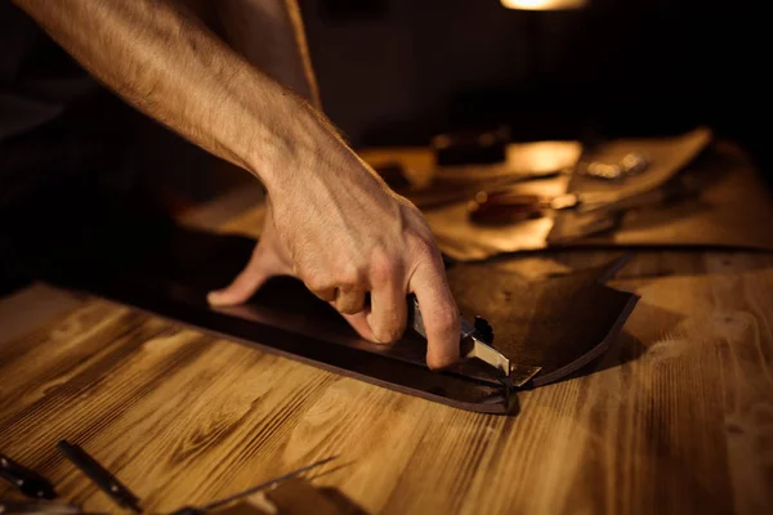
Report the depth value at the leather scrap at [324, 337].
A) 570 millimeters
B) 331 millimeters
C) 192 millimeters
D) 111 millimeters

A) 570 millimeters

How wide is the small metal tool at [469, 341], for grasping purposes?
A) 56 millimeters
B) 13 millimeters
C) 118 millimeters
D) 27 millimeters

D) 27 millimeters

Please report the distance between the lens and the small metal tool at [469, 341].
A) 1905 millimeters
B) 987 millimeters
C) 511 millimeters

C) 511 millimeters

